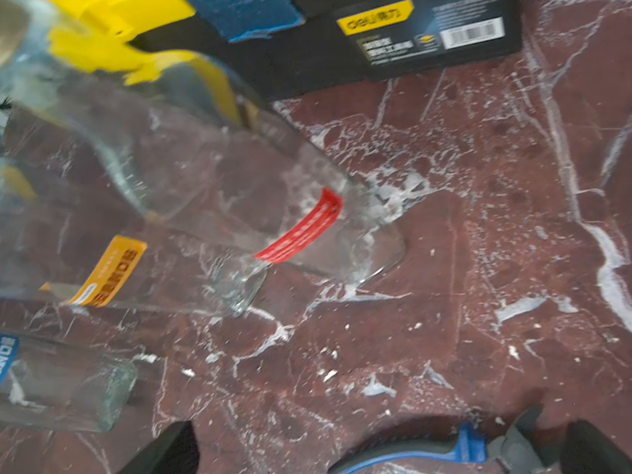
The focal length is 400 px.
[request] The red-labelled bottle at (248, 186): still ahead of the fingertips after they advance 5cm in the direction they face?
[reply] Yes.
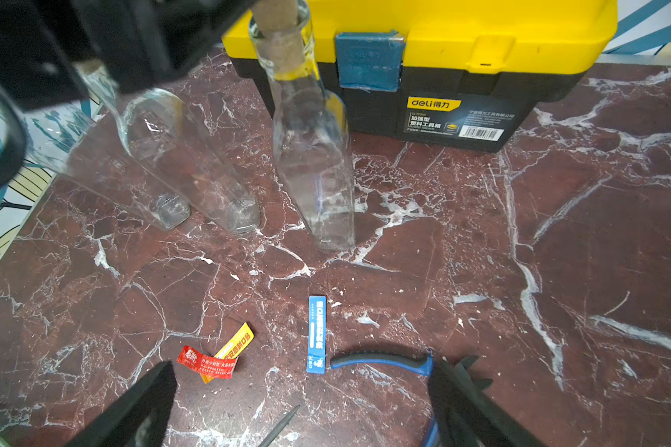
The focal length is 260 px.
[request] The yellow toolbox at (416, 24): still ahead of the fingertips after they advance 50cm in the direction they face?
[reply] No.
